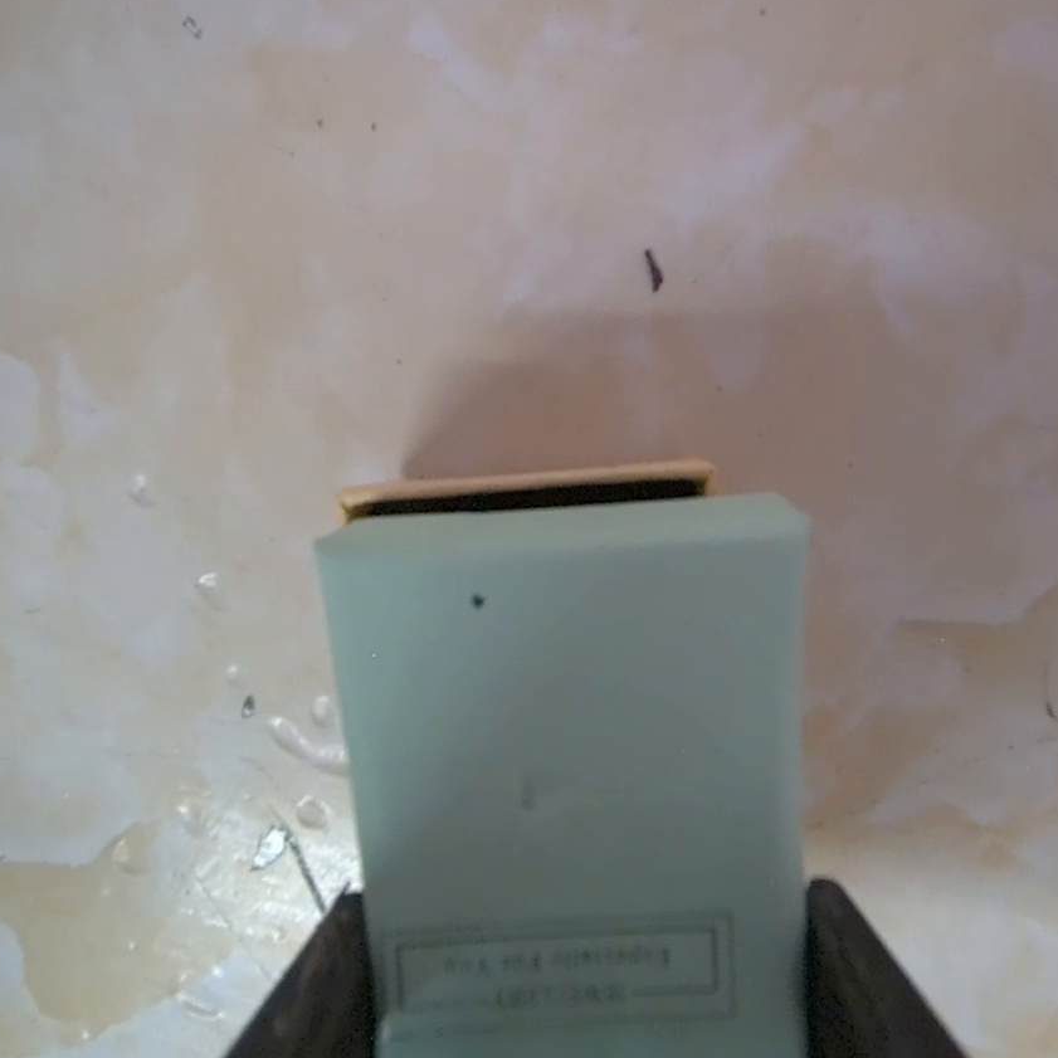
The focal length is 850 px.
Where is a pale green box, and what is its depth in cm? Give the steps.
Position in the image: (569, 654)
Edges: (364, 875), (801, 867)
Size in the image = √((801 - 364)² + (875 - 867)²) = 437 px
Actual size ≈ 4.4 cm
Distance = focal length · actual size / size in the image = 850 · 4.4 / 437 = 8.6 cm
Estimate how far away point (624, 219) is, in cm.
13.0
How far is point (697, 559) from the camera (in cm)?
8.5
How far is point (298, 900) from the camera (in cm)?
13.4
